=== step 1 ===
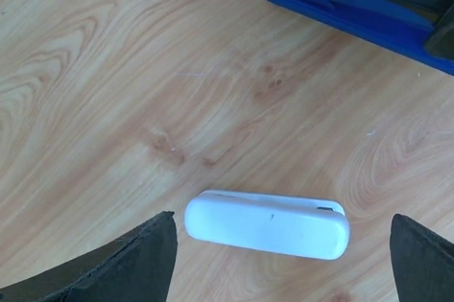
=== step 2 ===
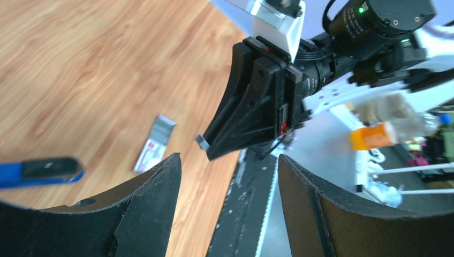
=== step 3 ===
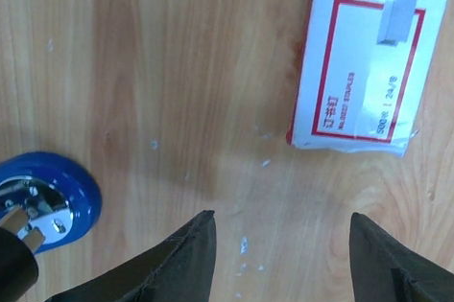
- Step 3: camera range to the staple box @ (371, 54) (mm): 124
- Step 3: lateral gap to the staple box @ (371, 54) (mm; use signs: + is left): -27
